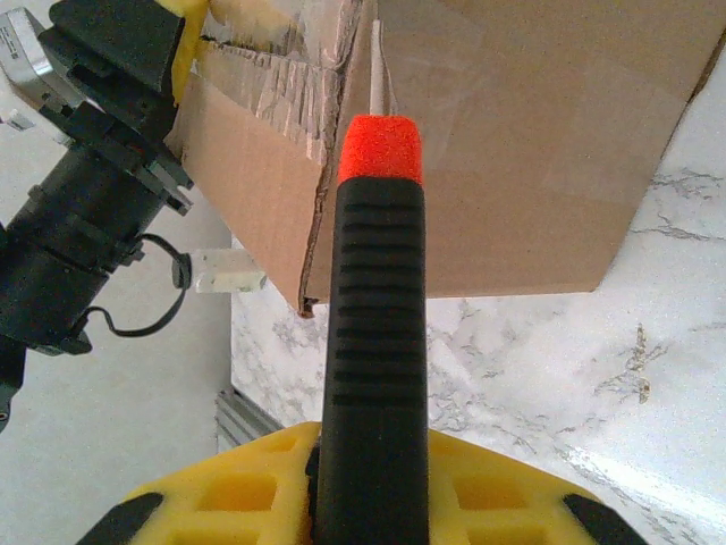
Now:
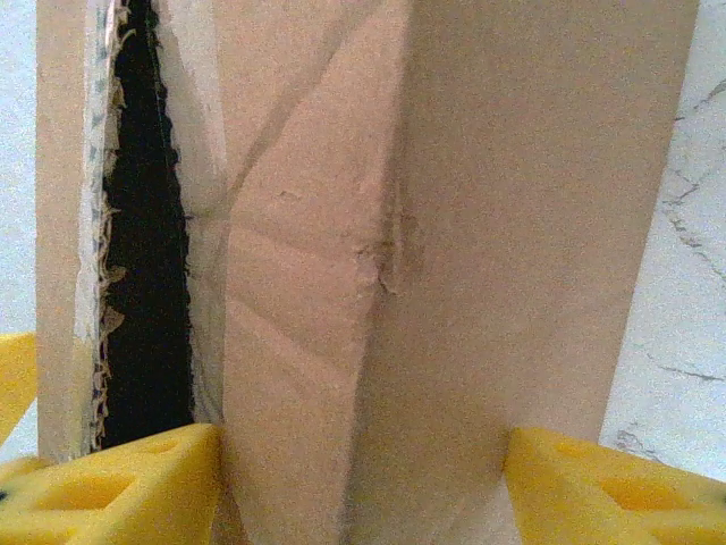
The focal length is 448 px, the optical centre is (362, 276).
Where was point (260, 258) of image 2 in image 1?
out of view
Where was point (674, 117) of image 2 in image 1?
out of view
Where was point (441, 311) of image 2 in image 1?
out of view
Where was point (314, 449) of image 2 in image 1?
out of view
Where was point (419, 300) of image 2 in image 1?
out of view
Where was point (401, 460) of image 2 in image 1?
out of view
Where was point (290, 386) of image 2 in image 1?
out of view
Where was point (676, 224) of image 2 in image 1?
out of view
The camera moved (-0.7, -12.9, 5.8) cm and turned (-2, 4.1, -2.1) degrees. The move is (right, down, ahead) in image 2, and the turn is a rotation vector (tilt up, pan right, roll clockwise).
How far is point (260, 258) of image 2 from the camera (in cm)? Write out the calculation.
In image 1: out of view, so can't triangulate
Depth by eye ≈ 8.1 cm
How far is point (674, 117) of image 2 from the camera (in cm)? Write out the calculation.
In image 1: out of view, so can't triangulate
Depth by eye ≈ 15.6 cm
